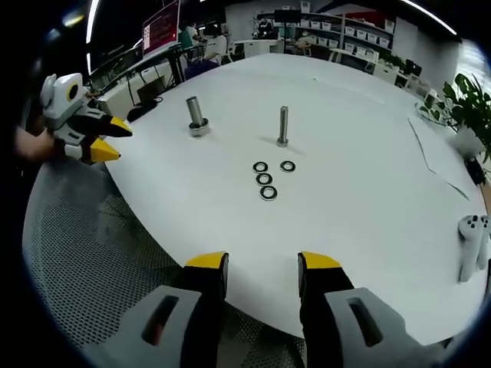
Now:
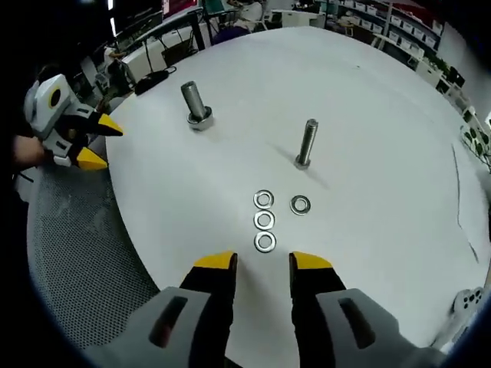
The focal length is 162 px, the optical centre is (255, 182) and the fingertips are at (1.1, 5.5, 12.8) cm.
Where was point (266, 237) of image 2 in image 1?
[268, 190]
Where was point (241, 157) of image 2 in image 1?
[236, 147]
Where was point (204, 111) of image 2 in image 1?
[202, 121]
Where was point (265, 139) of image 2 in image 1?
[251, 134]
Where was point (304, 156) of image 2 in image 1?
[283, 136]
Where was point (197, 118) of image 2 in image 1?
[197, 125]
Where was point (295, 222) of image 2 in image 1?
[287, 178]
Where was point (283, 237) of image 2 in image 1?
[280, 189]
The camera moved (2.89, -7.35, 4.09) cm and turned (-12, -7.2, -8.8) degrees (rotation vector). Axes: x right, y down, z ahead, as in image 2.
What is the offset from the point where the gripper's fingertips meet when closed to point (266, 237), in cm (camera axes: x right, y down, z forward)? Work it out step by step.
In image 1: (268, 190)
Lens distortion: small
Corrected for the turn = (268, 190) rotated by (12, 7.2, 8.8) degrees = (290, 159)
Parallax in y = 159 - 237 = -78 px
Pixels from centre = 159 - 182 = -23 px
Depth = (focal length · move down - pixels from centre · move ahead) / parallax = (162 · (-7.35) - (-23) · 4.09) / (-78) = (-1190.7 - (-94.07)) / (-78) = -1096.63 / (-78) = 14.1 cm
Right of the camera ≈ 1.1 cm
Down from the camera ≈ 5.1 cm
Offset = (right, down, depth) - fingertips = (1.1, 5.1, 14.1) - (1.1, 5.5, 12.8) = (0.0, -0.4, 1.3) cm
Would the fingertips close on that exact spot? maybe
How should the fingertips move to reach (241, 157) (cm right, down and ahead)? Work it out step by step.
In image 1: (236, 147)
Lens distortion: small
Corrected for the turn = (236, 147) rotated by (12, 7.2, 8.8) degrees = (264, 108)
Parallax in y = 108 - 157 = -49 px
Pixels from centre = 108 - 182 = -74 px
Depth = (focal length · move down - pixels from centre · move ahead) / parallax = (162 · (-7.35) - (-74) · 4.09) / (-49) = (-1190.7 - (-302.66)) / (-49) = -888.04 / (-49) = 18.1 cm
Right of the camera = (x - centre x) · depth / focal length = (241 - 255) · 18.1 / 162 = -1.6 cm
Down from the camera = (y - centre y) · depth / focal length = (157 - 182) · 18.1 / 162 = -2.8 cm
Offset = (right, down, depth) - fingertips = (-1.6, -2.8, 18.1) - (1.1, 5.5, 12.8) = (-2.7, -8.3, 5.3) cm
Would the fingertips close on that exact spot? no
